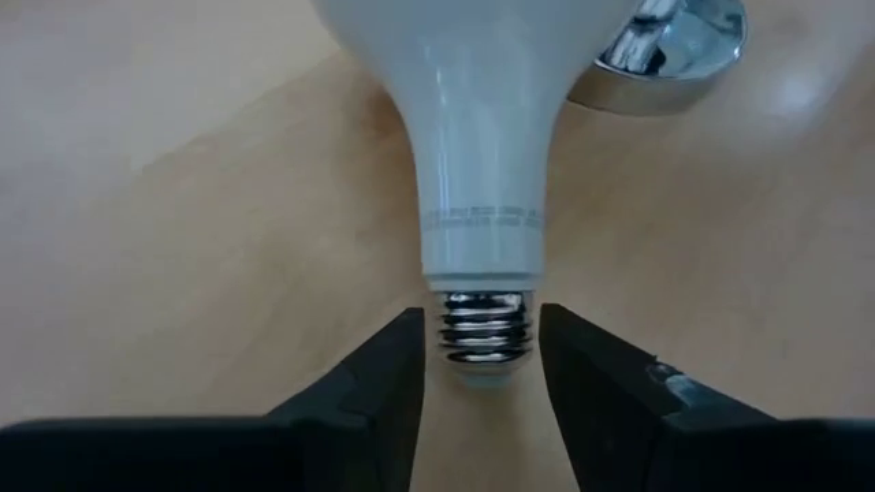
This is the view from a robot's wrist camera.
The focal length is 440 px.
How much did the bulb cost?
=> The photo can't show what the bulb cost.
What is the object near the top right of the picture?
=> It's a shiny, silver metal object with a rounded base, but I can't tell exactly what it is.
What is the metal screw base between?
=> The two black gripper fingers.
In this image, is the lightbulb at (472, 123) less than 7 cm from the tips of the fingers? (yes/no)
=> Yes.
